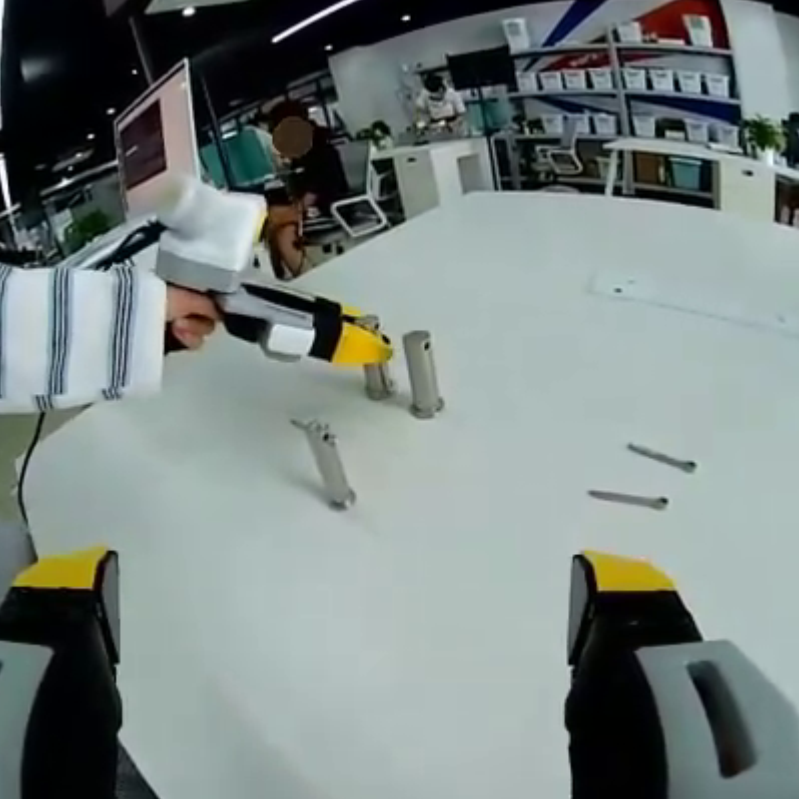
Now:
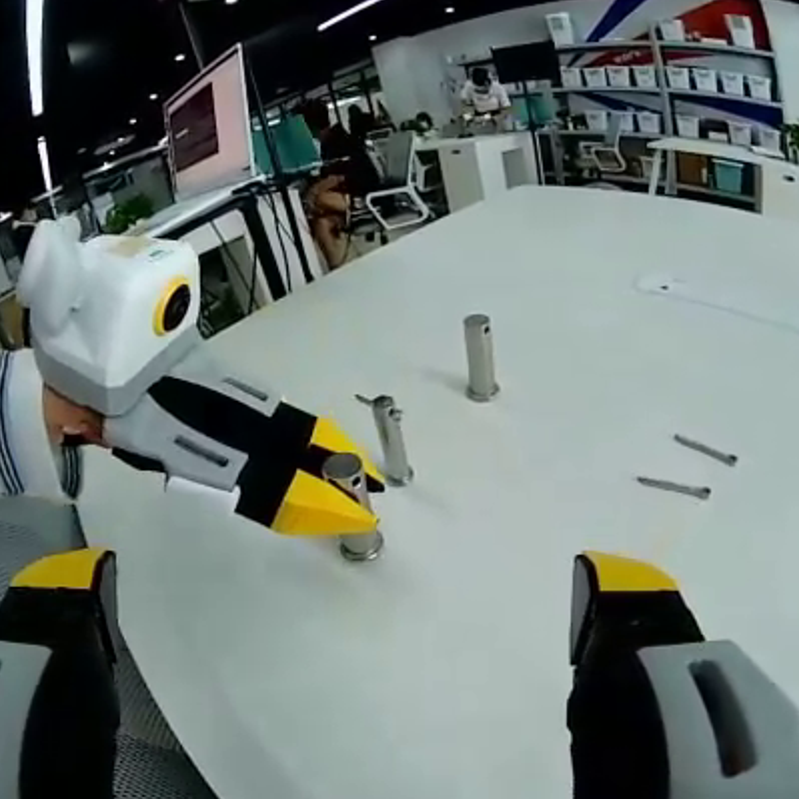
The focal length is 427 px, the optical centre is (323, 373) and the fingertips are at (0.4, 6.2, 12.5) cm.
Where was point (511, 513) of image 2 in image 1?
[455, 534]
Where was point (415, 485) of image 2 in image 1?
[357, 508]
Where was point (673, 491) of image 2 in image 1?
[628, 503]
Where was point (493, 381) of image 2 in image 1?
[437, 397]
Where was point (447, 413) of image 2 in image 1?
[390, 431]
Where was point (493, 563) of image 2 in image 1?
[437, 587]
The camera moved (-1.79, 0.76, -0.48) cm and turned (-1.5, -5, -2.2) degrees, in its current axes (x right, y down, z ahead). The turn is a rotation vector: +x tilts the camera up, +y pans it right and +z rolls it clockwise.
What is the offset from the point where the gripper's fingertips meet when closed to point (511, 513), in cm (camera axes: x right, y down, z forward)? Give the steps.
Same point in image 1: (455, 534)
Lens distortion: too large to triangulate
Depth by eye ≈ 21.8 cm
Right of the camera ≈ 10.8 cm
Down from the camera ≈ 8.0 cm
From the fingertips = (right, down, depth) − fingertips = (10.8, 8.0, 21.8) − (0.4, 6.2, 12.5) = (10.4, 1.8, 9.3) cm
Would closing now pinch that exact spot? no
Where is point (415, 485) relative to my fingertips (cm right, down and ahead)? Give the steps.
Same point in image 1: (357, 508)
Lens distortion: too large to triangulate
Depth by eye ≈ 26.0 cm
Right of the camera ≈ 5.8 cm
Down from the camera ≈ 7.1 cm
From the fingertips = (right, down, depth) − fingertips = (5.8, 7.1, 26.0) − (0.4, 6.2, 12.5) = (5.4, 0.9, 13.5) cm
Would closing now pinch that exact spot? no
